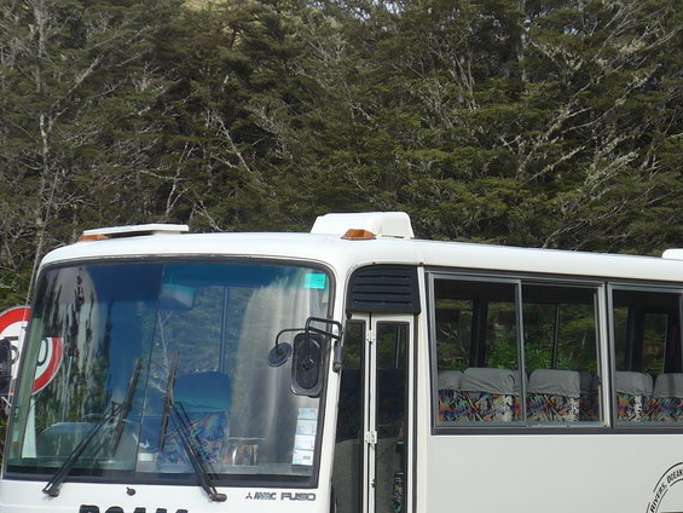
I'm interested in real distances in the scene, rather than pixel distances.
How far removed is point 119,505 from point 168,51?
49526 mm

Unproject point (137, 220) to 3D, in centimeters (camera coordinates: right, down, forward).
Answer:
(-569, -98, 5169)

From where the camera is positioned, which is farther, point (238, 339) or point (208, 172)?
point (208, 172)

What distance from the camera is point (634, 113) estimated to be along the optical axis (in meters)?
49.8

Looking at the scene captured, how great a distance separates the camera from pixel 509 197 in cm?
4446

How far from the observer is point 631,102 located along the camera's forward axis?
158 feet

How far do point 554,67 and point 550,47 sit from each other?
4.06 feet

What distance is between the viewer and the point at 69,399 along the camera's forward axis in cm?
1147

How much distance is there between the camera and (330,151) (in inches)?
1910

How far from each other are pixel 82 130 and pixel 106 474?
39246mm

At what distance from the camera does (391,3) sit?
5231 cm

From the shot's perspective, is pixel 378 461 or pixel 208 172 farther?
pixel 208 172

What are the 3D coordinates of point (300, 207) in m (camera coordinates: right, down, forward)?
(-1.07, -1.28, 48.49)

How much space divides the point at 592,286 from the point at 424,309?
73.5 inches

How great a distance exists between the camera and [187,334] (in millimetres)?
11184

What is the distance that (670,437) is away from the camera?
13.5 metres

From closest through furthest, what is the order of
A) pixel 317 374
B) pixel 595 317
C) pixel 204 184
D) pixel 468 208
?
pixel 317 374, pixel 595 317, pixel 468 208, pixel 204 184

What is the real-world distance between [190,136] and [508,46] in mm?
11626

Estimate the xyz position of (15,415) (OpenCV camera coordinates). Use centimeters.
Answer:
(-208, 102, 1181)

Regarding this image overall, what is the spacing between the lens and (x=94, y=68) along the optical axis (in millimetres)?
52451

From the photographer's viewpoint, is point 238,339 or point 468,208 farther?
point 468,208

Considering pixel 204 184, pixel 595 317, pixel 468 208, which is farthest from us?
pixel 204 184

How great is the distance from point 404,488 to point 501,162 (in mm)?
34799
